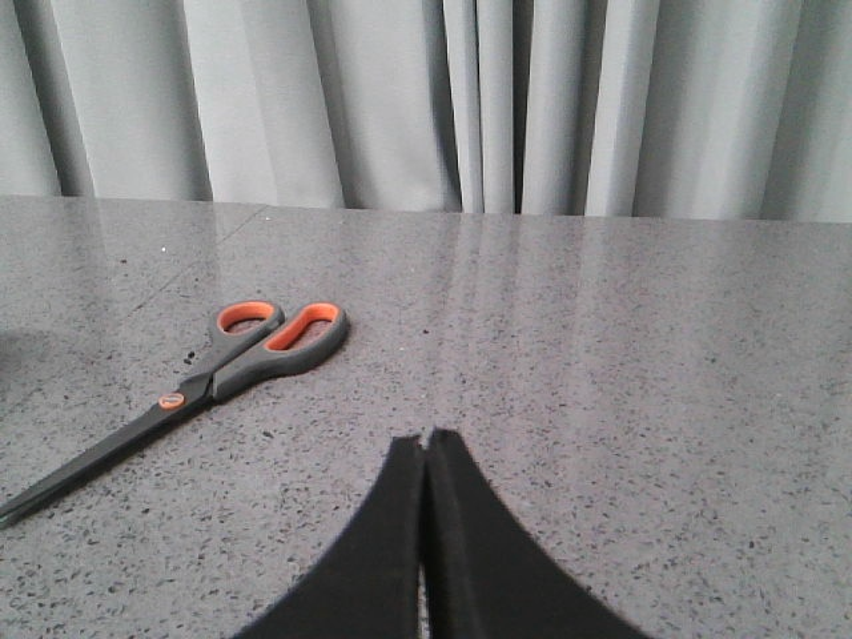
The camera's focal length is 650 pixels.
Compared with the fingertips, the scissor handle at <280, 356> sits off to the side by seventy-three millimetres left.
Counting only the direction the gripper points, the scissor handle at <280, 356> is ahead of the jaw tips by one hundred ninety-nine millimetres.
